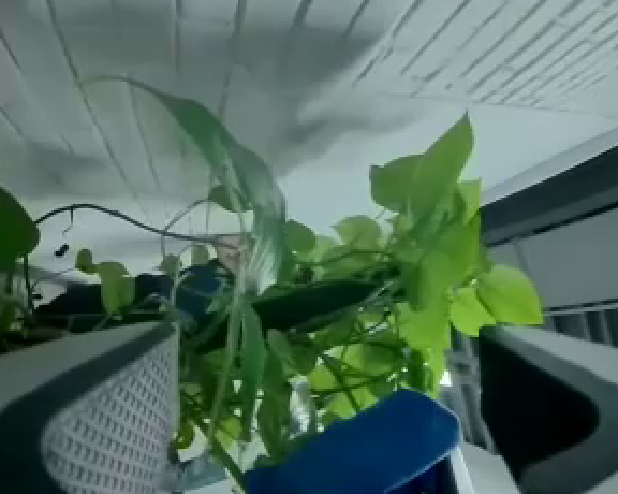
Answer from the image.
Q1. So which is further, the spot at <488, 288> or the spot at <222, 5>?
A1. The spot at <488, 288>.

Q2. Depth to the spot at <370, 237>, please.
A2. About 82.3 centimetres.

Q3. Estimate the distance between the camera and the spot at <498, 33>.
A3. About 37.6 centimetres.

